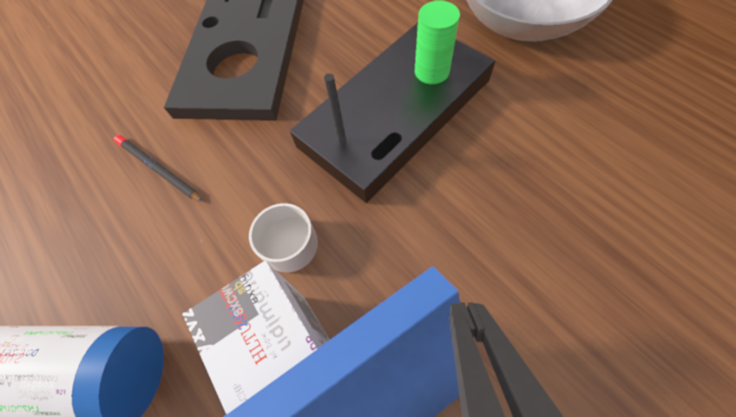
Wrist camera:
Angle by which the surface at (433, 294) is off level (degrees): 24°
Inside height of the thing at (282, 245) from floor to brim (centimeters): 2.2 cm
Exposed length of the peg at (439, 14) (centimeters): 5.4 cm
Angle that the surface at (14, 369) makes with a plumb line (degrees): 87°
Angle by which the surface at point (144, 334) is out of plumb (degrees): 0°
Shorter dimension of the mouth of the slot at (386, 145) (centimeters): 1.2 cm
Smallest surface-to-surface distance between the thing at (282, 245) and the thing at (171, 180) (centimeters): 6.3 cm
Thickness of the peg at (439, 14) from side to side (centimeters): 2.9 cm
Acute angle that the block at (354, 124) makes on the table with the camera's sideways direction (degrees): 47°
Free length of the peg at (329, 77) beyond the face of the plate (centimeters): 6.7 cm
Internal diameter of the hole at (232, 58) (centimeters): 5.0 cm
